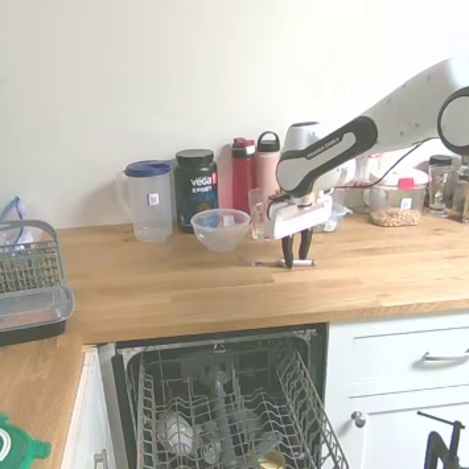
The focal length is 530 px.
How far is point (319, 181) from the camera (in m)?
1.055
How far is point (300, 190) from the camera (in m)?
1.059
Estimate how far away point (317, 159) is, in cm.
100.4
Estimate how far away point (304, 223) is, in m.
1.254
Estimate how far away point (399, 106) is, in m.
0.884
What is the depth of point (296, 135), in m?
1.143
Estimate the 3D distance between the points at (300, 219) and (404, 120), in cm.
40.0
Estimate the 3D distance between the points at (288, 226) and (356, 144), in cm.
32.4
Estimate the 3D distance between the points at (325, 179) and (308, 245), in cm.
26.9
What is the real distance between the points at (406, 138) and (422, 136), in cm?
2.5
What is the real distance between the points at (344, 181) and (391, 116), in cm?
22.9
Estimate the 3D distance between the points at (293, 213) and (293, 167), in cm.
19.6
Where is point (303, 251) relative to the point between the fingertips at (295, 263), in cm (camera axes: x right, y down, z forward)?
1.9, -3.0, -0.3
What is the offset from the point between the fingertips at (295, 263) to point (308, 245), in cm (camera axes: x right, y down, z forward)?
3.0, -4.6, -1.2
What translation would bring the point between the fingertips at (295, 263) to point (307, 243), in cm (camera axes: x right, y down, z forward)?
2.6, -4.9, -1.6
